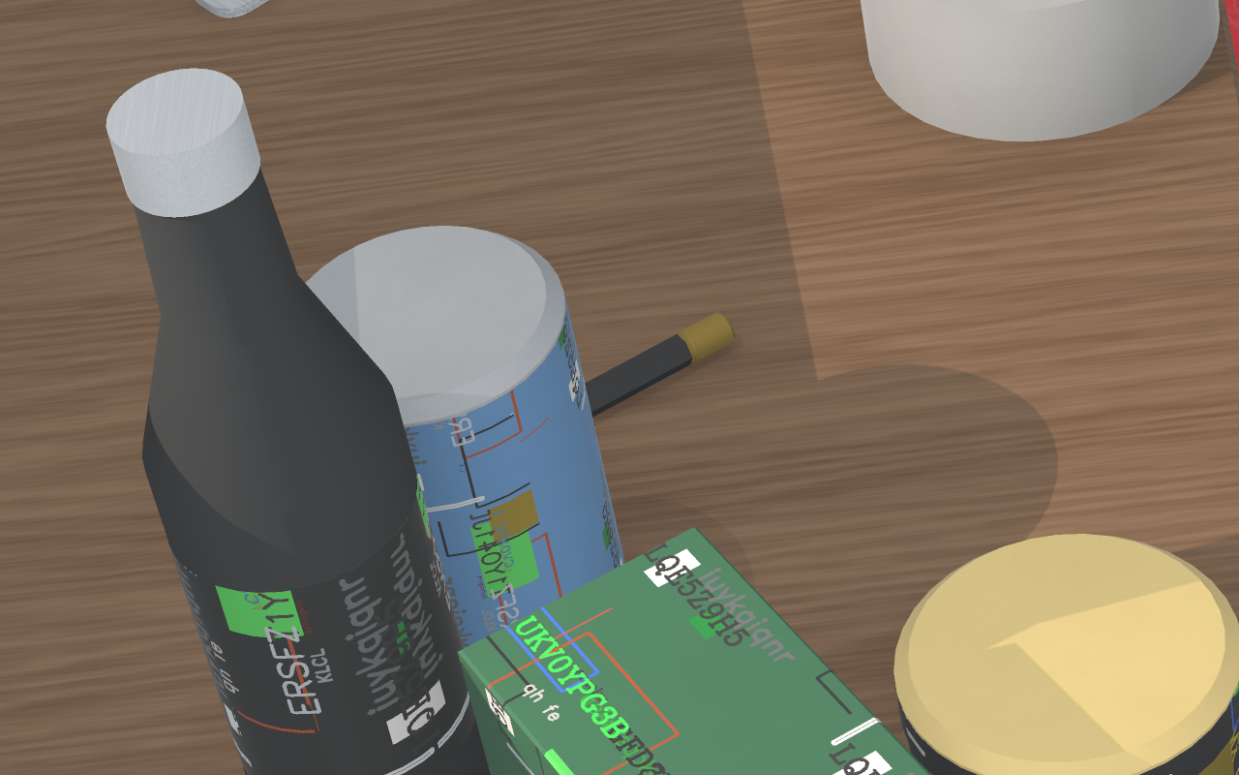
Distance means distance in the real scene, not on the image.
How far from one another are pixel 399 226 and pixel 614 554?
0.642 ft

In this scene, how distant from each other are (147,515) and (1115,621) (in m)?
0.290

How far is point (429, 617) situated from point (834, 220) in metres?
0.265

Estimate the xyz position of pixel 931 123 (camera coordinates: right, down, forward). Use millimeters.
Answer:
(93, -79, 1158)

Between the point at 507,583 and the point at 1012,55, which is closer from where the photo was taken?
the point at 507,583

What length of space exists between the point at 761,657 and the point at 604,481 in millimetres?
137

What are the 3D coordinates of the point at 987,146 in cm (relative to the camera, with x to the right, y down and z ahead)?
(10.9, -7.1, 114.6)

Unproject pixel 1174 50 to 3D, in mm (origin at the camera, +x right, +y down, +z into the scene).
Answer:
(164, -99, 1141)

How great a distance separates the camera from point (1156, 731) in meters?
0.916

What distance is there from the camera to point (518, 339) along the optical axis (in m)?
0.944

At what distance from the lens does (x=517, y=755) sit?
0.880 m

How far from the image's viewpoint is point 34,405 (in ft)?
3.702

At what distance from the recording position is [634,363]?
1.085 metres

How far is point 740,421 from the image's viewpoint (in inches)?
42.27

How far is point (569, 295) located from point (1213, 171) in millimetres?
190

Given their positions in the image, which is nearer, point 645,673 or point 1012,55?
point 645,673

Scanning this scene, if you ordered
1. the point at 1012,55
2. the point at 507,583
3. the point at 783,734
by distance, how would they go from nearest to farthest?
the point at 783,734
the point at 507,583
the point at 1012,55

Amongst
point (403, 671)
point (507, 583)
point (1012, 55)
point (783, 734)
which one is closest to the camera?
point (783, 734)

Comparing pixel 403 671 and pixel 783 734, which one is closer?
pixel 783 734

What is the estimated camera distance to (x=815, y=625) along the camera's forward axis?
1010 mm

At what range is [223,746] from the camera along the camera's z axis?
1012mm

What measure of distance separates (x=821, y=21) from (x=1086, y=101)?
0.106m

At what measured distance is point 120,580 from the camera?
1066 mm
